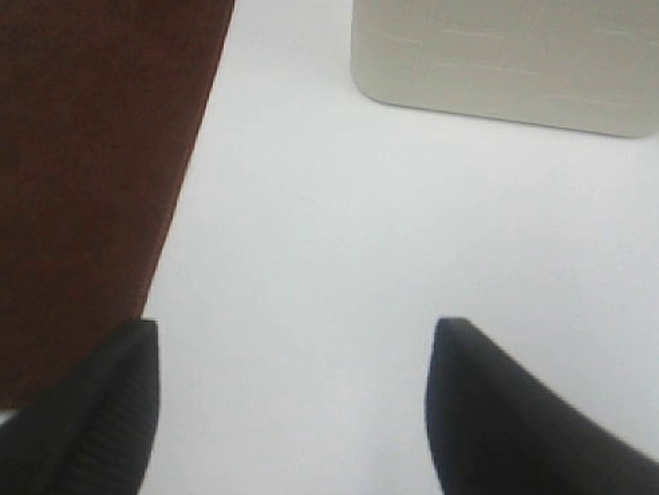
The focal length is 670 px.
Q: Please tell me the depth of the plush brown towel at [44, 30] as seen from the camera. Measure in cm. Say it as you would aloud.
A: forty-nine centimetres
Q: By how much, and which way, is the plush brown towel off to the side of the gripper? Measure in cm. Say it as you would aloud.
A: left: seventeen centimetres
